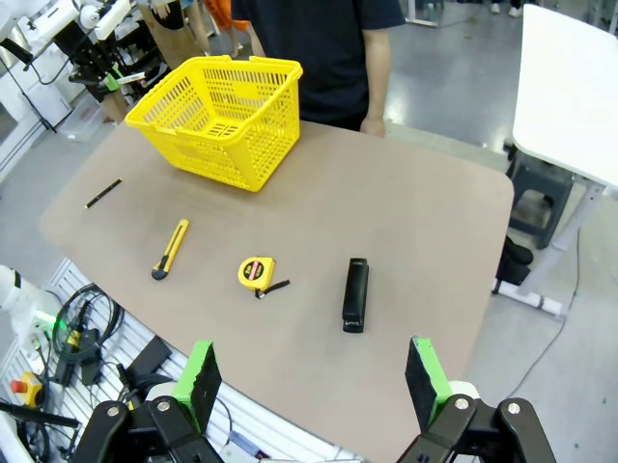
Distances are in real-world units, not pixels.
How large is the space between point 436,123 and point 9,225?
364.6cm

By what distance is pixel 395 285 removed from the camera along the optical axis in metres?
0.571

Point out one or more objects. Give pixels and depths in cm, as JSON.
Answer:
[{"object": "stapler", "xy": [356, 294], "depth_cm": 53.3}]

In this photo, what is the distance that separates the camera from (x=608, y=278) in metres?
1.303

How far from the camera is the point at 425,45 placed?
2.598 m

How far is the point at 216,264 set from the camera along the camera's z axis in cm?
66.1

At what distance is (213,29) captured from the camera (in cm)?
300.0

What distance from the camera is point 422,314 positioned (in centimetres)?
53.5

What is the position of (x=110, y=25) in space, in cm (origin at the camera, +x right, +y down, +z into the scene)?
(-28.6, -31.1, 37.8)

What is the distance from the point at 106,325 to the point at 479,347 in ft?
4.517

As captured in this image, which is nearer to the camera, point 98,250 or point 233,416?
point 233,416

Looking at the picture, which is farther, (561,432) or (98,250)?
(561,432)

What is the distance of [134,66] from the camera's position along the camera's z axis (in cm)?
249.6

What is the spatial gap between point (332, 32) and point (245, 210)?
0.498 metres

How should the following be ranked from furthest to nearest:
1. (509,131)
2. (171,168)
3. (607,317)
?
(509,131), (607,317), (171,168)

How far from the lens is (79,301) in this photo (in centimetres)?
85.5

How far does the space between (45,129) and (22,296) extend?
3729 mm

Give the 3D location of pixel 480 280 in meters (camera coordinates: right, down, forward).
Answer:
(0.289, 0.065, 0.544)
